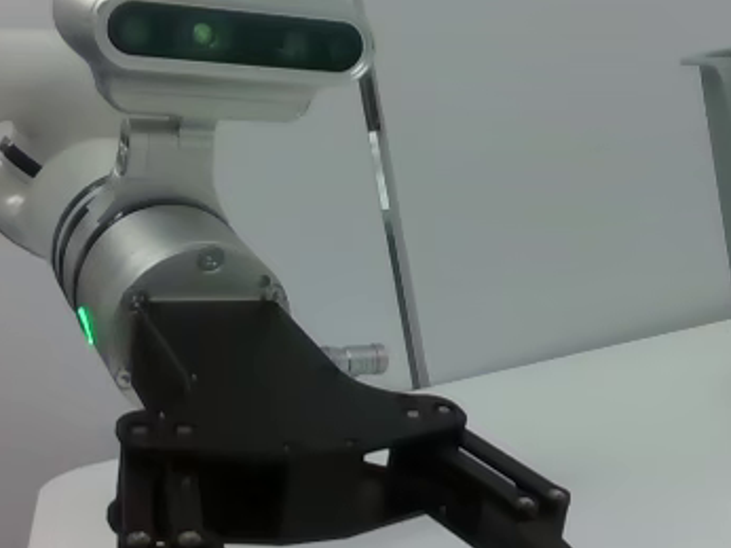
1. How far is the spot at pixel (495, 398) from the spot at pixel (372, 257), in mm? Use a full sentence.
The real-world distance between the spot at pixel (495, 398) and the spot at pixel (372, 257) is approximately 126 mm.
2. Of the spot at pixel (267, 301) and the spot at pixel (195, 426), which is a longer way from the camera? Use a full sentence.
Comparing the spot at pixel (267, 301) with the spot at pixel (195, 426), the object at greater depth is the spot at pixel (267, 301).
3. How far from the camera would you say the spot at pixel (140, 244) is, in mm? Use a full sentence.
The z-distance from the camera to the spot at pixel (140, 244) is 436 mm.
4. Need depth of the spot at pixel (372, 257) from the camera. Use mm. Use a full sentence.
The camera is separated from the spot at pixel (372, 257) by 837 mm.
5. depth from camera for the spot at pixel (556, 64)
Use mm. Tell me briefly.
The depth of the spot at pixel (556, 64) is 830 mm.
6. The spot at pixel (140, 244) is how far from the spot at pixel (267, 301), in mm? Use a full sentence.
The real-world distance between the spot at pixel (267, 301) and the spot at pixel (140, 244) is approximately 46 mm.
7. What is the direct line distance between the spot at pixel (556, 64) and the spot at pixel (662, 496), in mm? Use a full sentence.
A string stretched from the spot at pixel (556, 64) to the spot at pixel (662, 496) would measure 335 mm.
